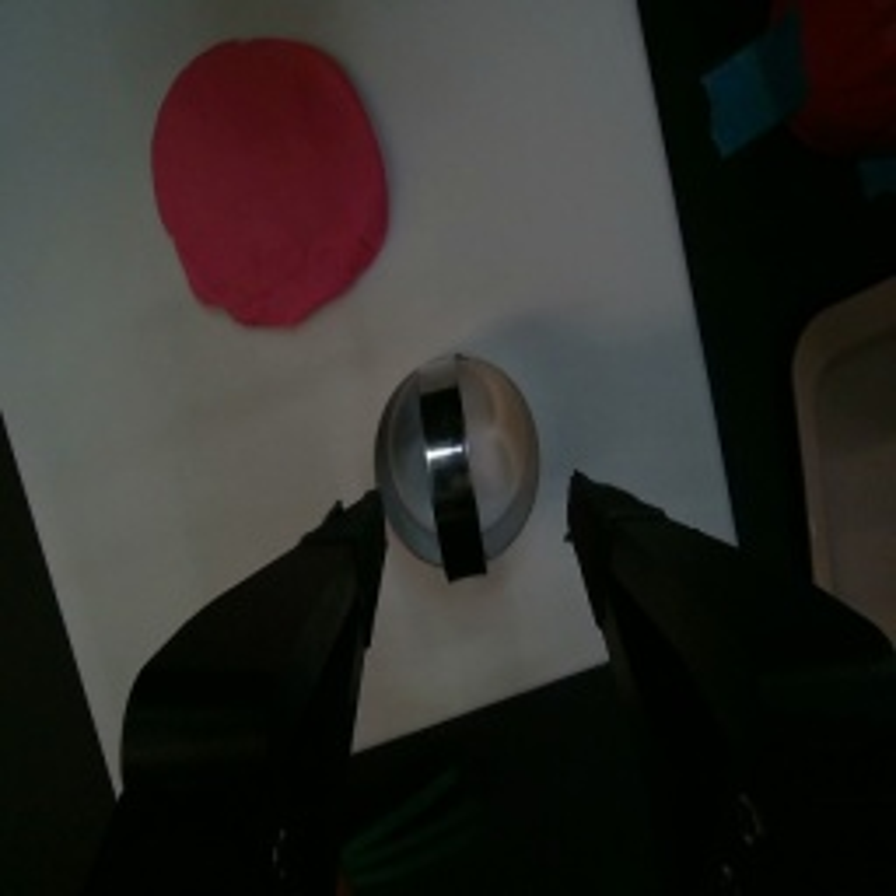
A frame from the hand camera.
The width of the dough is 8.2 cm.
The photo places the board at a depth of 20.4 cm.
